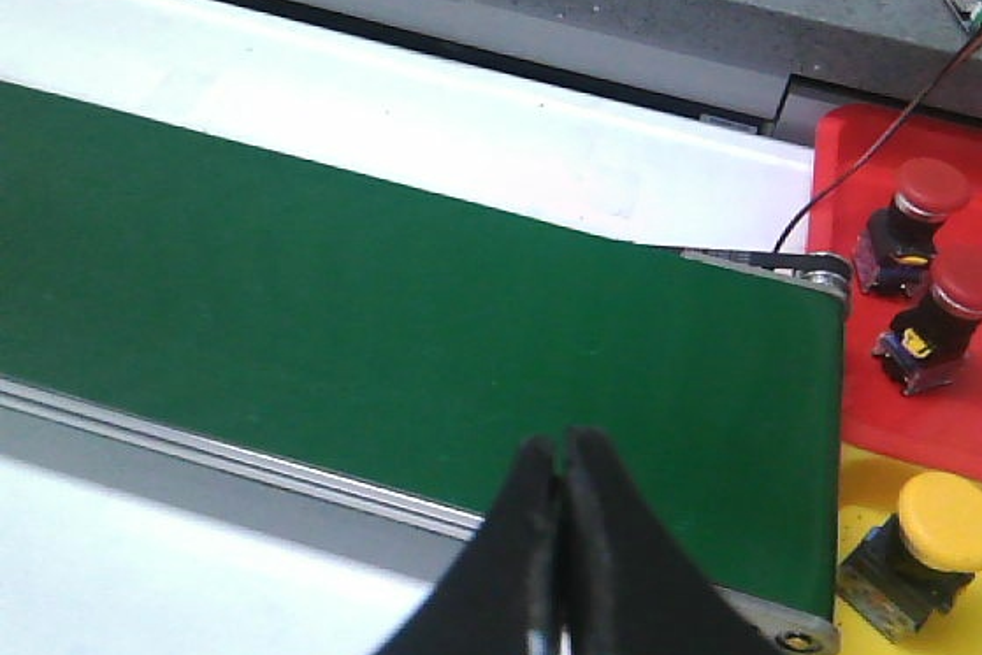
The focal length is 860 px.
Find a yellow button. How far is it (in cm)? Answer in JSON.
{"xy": [951, 522], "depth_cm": 31.1}
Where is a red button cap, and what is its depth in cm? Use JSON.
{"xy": [974, 281], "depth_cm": 39.0}
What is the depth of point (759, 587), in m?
0.297
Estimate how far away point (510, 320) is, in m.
0.361
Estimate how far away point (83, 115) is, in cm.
41.7
